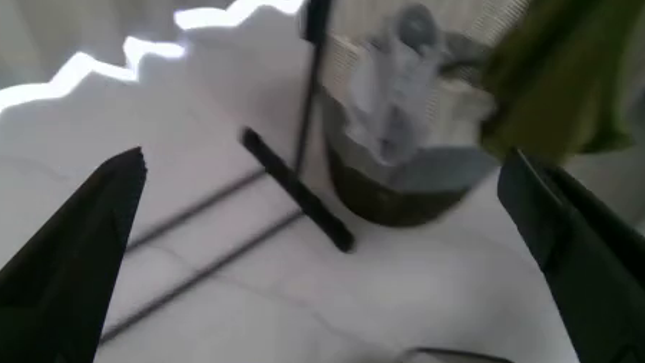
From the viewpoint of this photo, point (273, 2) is 153.9 centimetres away.
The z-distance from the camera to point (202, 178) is 110.8 centimetres.
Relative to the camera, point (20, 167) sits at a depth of 105.8 centimetres.
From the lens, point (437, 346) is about 95.9 centimetres away.
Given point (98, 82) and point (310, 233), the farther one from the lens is point (98, 82).
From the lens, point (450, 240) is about 110.6 centimetres away.
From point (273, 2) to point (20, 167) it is 93.4 centimetres.
